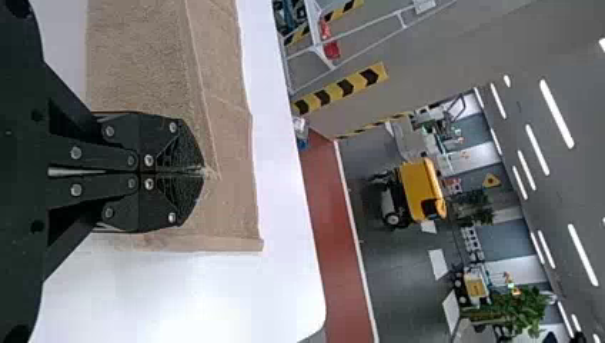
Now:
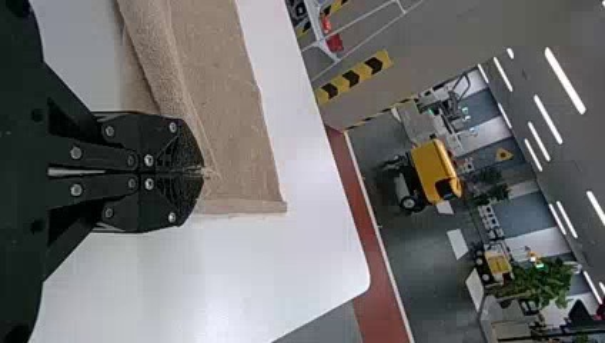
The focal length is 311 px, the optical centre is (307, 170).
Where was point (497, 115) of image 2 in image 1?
[489, 139]
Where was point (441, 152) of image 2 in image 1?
[430, 171]
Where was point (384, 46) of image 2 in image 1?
[380, 59]
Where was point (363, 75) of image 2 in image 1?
[357, 85]
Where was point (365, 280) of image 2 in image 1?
[319, 318]
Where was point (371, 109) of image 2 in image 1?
[364, 121]
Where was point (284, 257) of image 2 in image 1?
[209, 294]
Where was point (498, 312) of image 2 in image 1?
[472, 336]
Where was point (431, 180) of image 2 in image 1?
[417, 199]
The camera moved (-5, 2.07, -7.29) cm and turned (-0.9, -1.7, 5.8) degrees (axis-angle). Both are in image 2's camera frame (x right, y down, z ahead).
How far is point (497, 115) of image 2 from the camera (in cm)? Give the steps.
In image 1: (489, 139)
Lens distortion: small
With the camera's turn undone = (489, 139) rotated by (0.9, 1.7, -5.8) degrees = (498, 114)
Shift in x = 498 - 497 = 1 px, too small to triangulate
Depth by eye ≈ 1148.1 cm
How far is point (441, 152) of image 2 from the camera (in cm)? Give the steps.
In image 1: (430, 171)
Lens distortion: small
With the camera's turn undone = (430, 171) rotated by (0.9, 1.7, -5.8) degrees = (440, 153)
Shift in x = 440 - 441 = -1 px, too small to triangulate
Depth by eye ≈ 382.7 cm
